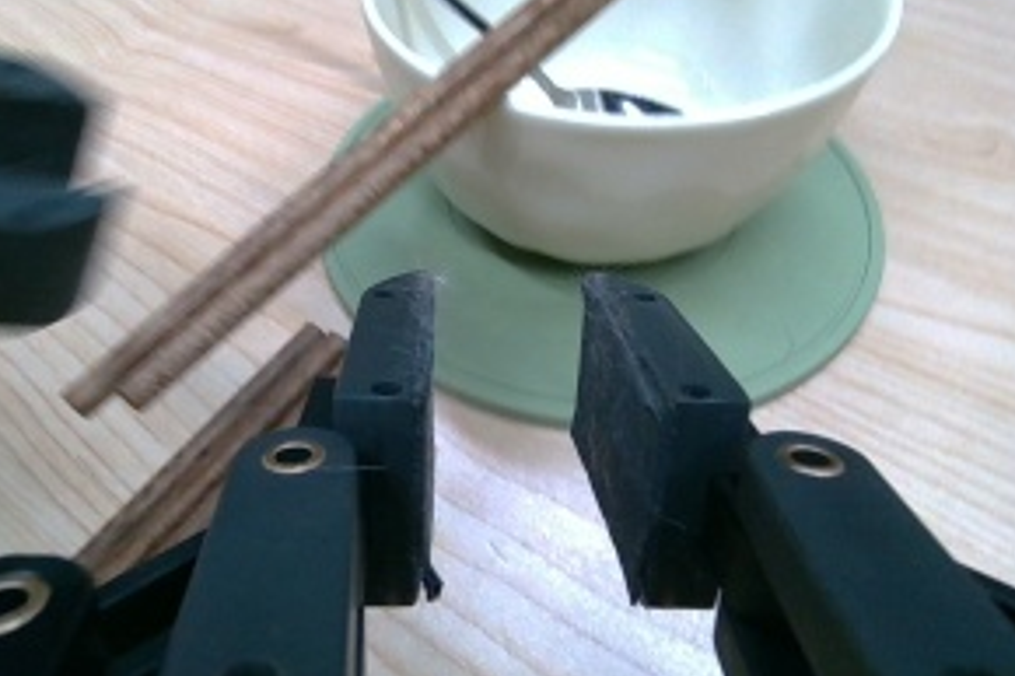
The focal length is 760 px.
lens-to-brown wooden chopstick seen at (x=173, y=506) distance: 16.7 centimeters
